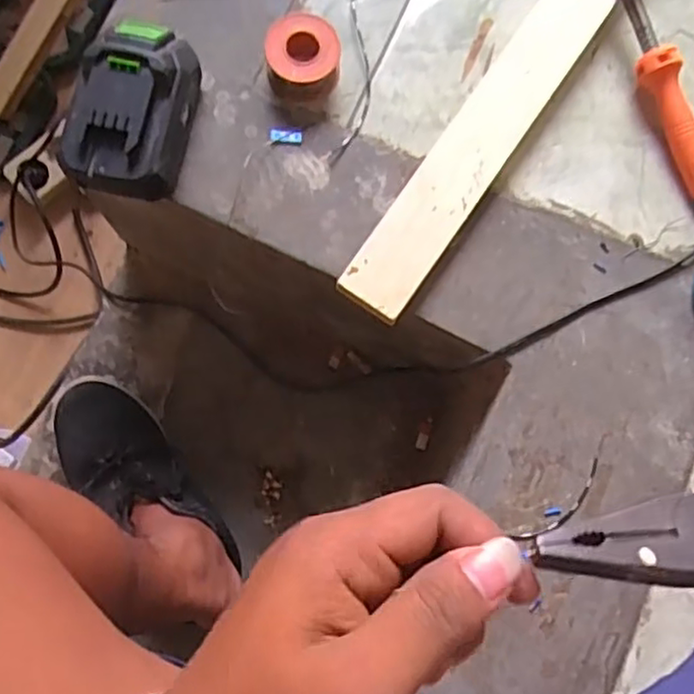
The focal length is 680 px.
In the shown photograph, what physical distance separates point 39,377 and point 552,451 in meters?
0.66

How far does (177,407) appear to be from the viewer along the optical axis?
2.329 feet

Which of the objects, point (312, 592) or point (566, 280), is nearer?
point (312, 592)

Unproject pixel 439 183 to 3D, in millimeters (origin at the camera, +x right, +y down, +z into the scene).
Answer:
(68, -121, 504)

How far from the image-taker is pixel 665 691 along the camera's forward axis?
399 millimetres

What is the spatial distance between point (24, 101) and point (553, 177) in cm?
70.2

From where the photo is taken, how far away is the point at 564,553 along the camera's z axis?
0.20 metres

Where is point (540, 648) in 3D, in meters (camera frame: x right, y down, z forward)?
(0.131, 0.204, 0.458)

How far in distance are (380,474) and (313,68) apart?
1.304 ft

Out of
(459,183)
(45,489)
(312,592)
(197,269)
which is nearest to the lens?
(312,592)

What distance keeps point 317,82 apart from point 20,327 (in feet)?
1.76

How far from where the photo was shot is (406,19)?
1.808ft

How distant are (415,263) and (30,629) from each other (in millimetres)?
331

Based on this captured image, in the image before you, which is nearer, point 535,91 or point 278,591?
point 278,591

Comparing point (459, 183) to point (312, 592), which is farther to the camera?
point (459, 183)

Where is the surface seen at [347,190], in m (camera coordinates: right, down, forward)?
(0.001, -0.120, 0.519)

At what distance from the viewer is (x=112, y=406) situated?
0.66m

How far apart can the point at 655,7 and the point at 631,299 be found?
25.4cm

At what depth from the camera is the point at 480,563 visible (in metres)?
0.20

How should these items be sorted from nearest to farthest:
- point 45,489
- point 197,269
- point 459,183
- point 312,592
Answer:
1. point 312,592
2. point 45,489
3. point 459,183
4. point 197,269

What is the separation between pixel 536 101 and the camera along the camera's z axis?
0.52 m

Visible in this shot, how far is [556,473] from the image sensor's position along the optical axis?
0.48 meters

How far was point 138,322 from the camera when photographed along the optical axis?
0.73 metres
